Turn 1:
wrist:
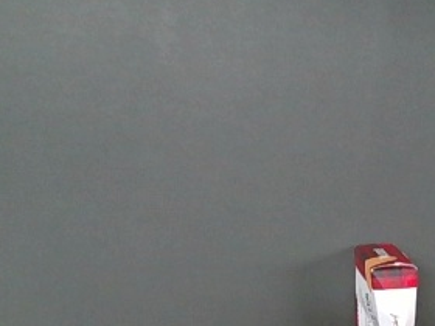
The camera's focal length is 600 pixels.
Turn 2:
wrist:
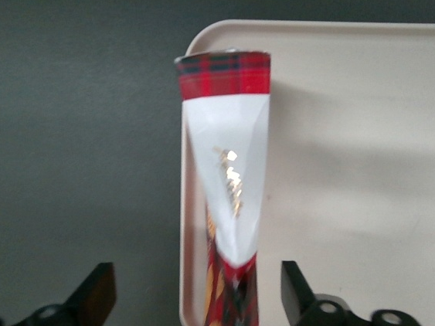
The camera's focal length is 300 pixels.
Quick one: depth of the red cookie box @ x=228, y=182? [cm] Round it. 13cm
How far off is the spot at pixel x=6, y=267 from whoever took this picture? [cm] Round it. 27cm
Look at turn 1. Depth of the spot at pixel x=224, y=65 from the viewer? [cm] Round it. 61cm
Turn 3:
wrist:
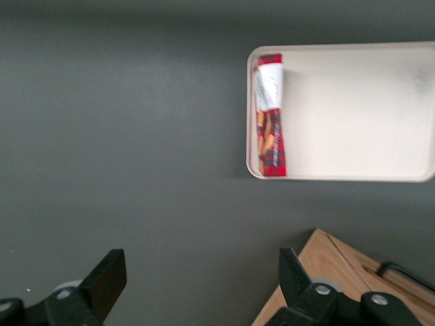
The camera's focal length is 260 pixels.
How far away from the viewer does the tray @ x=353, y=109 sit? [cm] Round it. 52cm
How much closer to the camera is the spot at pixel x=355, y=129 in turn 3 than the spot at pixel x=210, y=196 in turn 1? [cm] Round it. 9cm
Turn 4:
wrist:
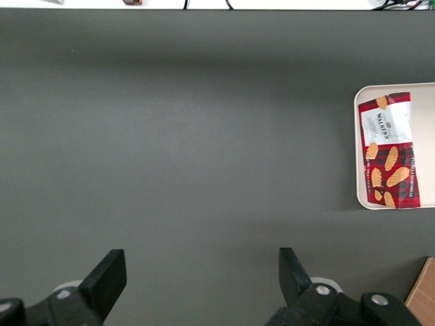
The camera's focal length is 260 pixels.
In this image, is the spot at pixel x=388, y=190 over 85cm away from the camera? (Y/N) N
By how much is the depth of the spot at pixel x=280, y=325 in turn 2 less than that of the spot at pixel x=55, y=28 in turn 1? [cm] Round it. 38cm
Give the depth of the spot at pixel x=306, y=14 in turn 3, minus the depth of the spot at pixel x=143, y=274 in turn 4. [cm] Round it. -9cm
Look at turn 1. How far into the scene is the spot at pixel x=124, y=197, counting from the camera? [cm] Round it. 63cm
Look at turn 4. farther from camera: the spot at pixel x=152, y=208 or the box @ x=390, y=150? the spot at pixel x=152, y=208
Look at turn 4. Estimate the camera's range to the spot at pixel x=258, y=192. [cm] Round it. 58cm
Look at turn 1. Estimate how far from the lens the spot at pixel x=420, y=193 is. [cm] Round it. 59cm
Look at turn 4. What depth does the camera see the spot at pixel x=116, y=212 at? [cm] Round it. 60cm
